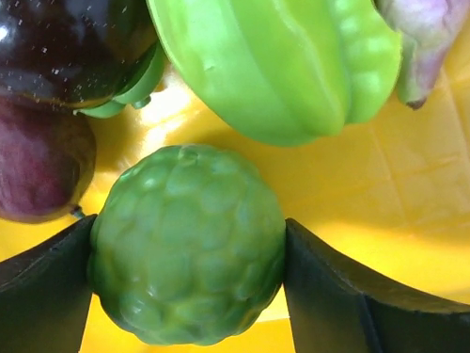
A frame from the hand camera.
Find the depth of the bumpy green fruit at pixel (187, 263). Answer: 10.6 centimetres.
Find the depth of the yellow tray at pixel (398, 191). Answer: 14.5 centimetres.
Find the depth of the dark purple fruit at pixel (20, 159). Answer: 12.9 centimetres.
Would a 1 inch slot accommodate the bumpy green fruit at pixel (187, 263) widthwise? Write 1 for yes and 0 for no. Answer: 0
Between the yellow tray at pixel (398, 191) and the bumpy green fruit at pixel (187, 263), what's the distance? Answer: 9.3 centimetres.
